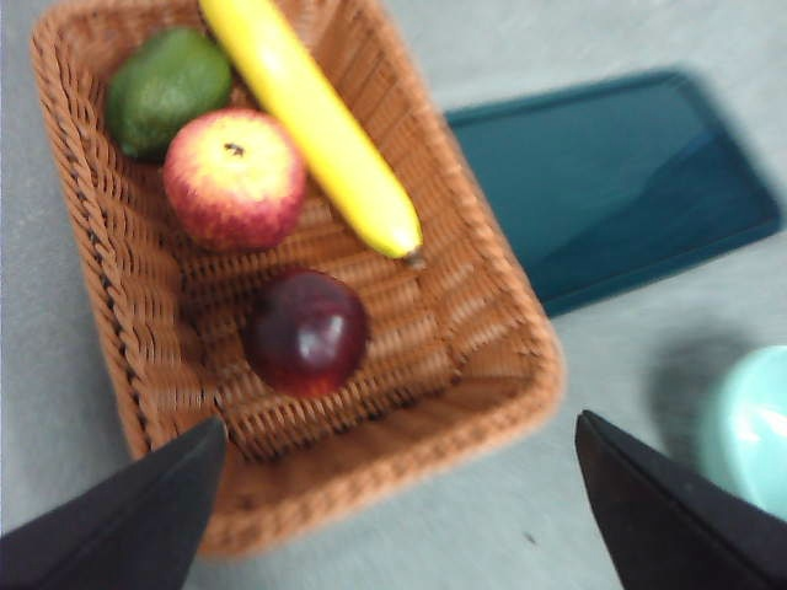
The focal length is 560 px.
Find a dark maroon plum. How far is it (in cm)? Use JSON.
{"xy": [304, 334], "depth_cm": 24.7}
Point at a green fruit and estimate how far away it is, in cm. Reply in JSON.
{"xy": [176, 79], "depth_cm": 29.2}
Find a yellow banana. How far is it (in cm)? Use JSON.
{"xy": [288, 82], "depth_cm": 30.7}
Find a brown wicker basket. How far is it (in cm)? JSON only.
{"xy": [460, 371], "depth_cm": 32.0}
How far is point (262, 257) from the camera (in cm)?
32.2
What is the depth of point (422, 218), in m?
0.328
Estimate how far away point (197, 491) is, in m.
0.108
